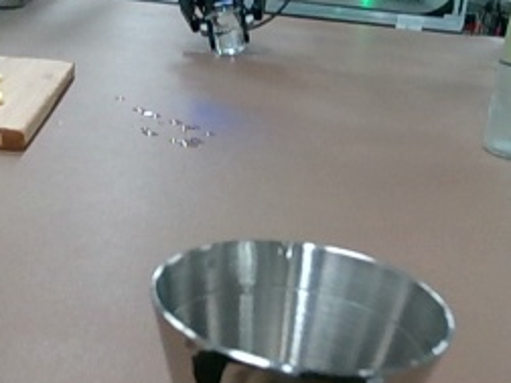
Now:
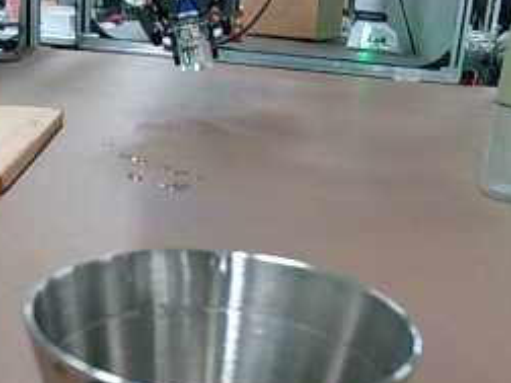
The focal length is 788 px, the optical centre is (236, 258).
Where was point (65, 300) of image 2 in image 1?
[175, 281]
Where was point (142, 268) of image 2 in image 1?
[231, 255]
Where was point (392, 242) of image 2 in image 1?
[399, 199]
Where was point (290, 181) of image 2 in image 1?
[299, 137]
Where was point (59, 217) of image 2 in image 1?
[81, 173]
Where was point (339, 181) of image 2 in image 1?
[346, 137]
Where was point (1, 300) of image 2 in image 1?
[35, 256]
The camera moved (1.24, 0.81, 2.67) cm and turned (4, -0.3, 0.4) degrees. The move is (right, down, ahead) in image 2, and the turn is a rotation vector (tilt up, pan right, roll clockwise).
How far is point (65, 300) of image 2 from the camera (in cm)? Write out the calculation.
Match in image 1: (175, 281)
Lens distortion: small
Without the rotation = (175, 281) rotated by (-4, 0.3, -0.4) degrees = (179, 337)
Shift in x = 179 − 65 = 114 px
Pixels from centre = 179 − 236 = -57 px
Depth = (focal length × move right − pixels from centre × move ahead) ÷ shift = (788 × 1.24 − (-57) × 2.67) ÷ 114 = (977.12 − (-152.19)) ÷ 114 = 1129.31 ÷ 114 = 9.9 cm
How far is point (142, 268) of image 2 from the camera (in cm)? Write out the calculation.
Match in image 1: (231, 255)
Lens distortion: small
Without the rotation = (231, 255) rotated by (-4, 0.3, -0.4) degrees = (235, 310)
Shift in x = 235 − 142 = 93 px
Pixels from centre = 235 − 236 = -1 px
Depth = (focal length × move right − pixels from centre × move ahead) ÷ shift = (788 × 1.24 − (-1) × 2.67) ÷ 93 = (977.12 − (-2.67)) ÷ 93 = 979.79 ÷ 93 = 10.5 cm
